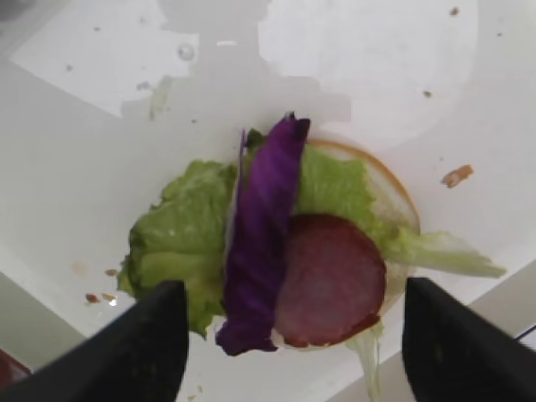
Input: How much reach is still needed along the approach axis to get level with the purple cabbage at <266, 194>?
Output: 4.6 cm
